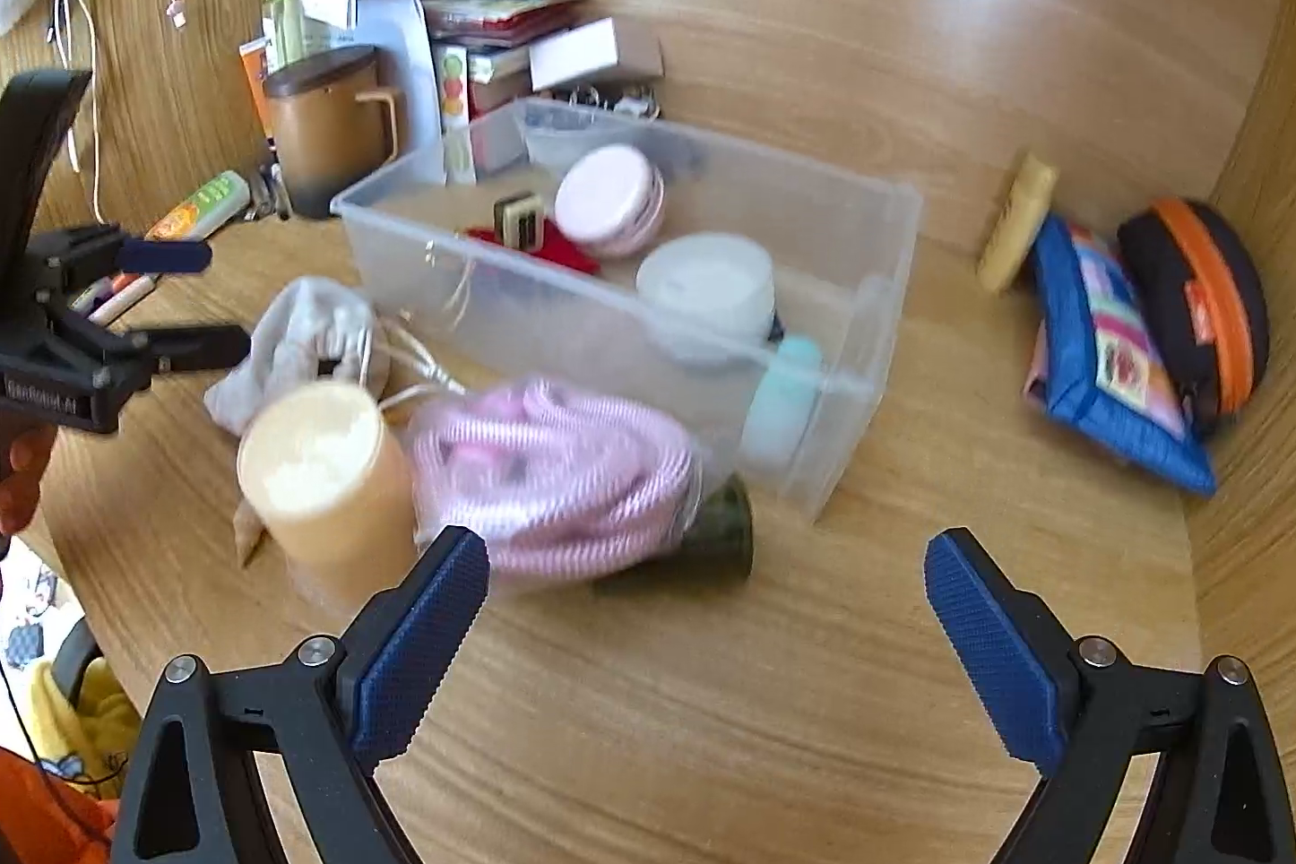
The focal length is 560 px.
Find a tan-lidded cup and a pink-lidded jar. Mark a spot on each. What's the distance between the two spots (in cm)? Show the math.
Tan-lidded cup: at (309, 470), depth ≈ 13.0 cm
Pink-lidded jar: at (609, 195), depth ≈ 28.2 cm
Difference across the image ≈ 14.1 cm
Depth difference = 28.2 − 13.0 = 15.2 cm
Total distance = √(difference across the image² + depth difference²) = √(14.1² + 15.2²) = 20.7 cm
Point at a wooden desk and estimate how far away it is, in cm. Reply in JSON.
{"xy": [802, 729], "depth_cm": 15.8}
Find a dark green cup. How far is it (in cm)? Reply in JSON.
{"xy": [713, 536], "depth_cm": 17.0}
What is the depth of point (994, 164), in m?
0.34
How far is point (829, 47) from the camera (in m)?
0.33
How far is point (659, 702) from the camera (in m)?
0.16
